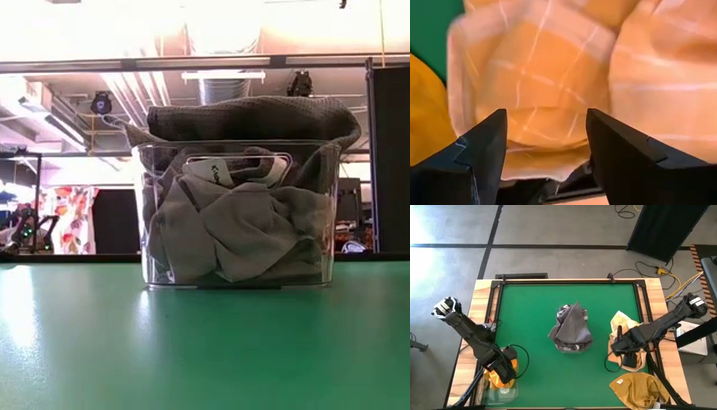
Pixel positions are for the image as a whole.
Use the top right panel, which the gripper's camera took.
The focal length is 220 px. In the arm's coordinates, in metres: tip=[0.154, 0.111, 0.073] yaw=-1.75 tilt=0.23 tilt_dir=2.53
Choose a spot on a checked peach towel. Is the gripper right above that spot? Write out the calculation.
Checked peach towel: at (587, 63)
Going straight down, the gripper lands at: (554, 69)
Error right in the picture ≈ 0.023 m
Error up in the picture ≈ 0.002 m
Picture right, in the arm's axes = (cos(yaw), sin(yaw)) = (cos(-1.75), sin(-1.75)) = (-0.178, -0.984)
Picture up, in the arm's axes = (-sin(yaw), cos(yaw)) = (0.984, -0.178)
Move = error right × picture right + error up × picture up = 0.023 × (-0.178, -0.984) + 0.002 × (0.984, -0.178) = (-0.002, -0.023) m
New position = tip + move = (0.154, 0.111) + (-0.002, -0.023) = (0.152, 0.088) m
Length of the move = √((-0.002)² + (-0.023)²) = 0.023 m
Lined up (within 0.02 m)? 0.023 ≥ 0.02, so no
